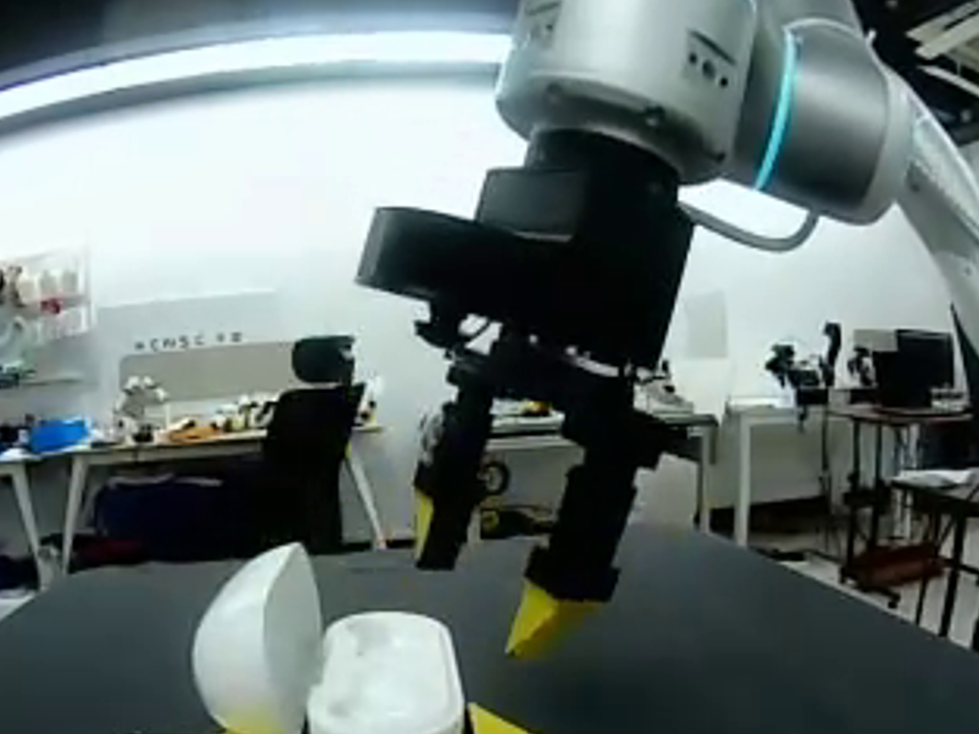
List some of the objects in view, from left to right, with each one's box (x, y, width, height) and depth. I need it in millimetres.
blue plastic bin: [31, 417, 57, 38], 2562 mm
white desk: [38, 423, 348, 135], 2421 mm
black office chair: [257, 339, 107, 216], 2037 mm
white desk: [486, 408, 233, 122], 2256 mm
white desk: [728, 402, 69, 147], 2630 mm
black computer monitor: [872, 329, 82, 79], 2100 mm

